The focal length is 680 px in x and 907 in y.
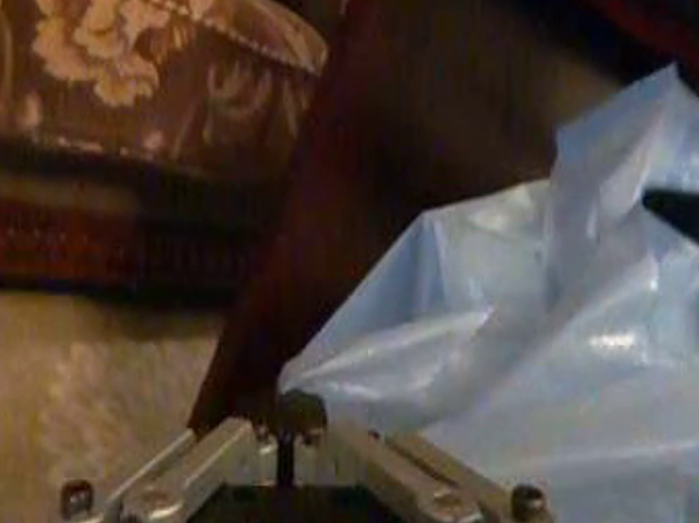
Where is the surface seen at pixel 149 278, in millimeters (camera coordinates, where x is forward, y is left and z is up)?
(1106, 338, -22)

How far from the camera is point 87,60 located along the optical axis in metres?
0.79

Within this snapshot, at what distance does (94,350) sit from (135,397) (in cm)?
9.0

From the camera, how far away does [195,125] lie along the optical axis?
3.121 feet

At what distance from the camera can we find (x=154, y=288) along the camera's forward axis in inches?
47.47

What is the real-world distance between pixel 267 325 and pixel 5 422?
0.37 metres

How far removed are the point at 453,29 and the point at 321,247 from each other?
21.7cm

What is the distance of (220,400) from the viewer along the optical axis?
773 mm

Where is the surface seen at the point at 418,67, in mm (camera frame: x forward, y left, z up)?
(689, -67, 148)

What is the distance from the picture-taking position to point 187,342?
3.845 feet

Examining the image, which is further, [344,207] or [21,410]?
[21,410]

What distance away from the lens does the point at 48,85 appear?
75.7 cm

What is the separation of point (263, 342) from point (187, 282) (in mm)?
459

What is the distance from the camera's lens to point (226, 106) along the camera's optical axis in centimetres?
99.1

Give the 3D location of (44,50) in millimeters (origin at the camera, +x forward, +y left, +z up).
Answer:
(740, 360, 186)

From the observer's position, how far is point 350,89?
2.264 ft

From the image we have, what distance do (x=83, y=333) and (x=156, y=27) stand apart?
0.40 meters

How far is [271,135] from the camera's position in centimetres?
108.5

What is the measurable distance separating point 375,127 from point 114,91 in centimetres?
35.6

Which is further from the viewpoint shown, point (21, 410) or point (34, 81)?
point (21, 410)
